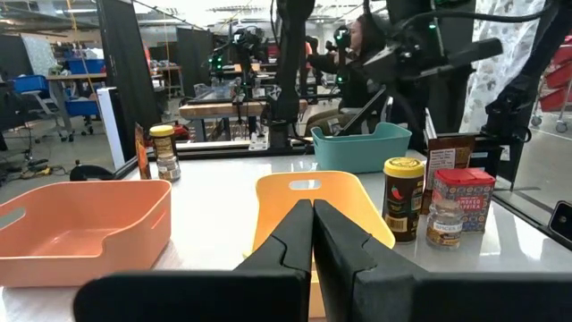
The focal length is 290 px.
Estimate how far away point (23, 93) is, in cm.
343.6
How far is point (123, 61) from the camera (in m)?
2.70
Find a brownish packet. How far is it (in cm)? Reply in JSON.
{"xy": [450, 151], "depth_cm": 42.0}
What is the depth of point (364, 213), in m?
0.34
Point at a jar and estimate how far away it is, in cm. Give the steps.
Pixel: (404, 169)
Edges: (403, 157), (403, 241)
Size in the image = 241 - 157 = 84 px
Real size ≈ 11.4 cm
Distance from the camera = focal length · real size / size in the image = 290 · 11.4 / 84 = 39.4 cm
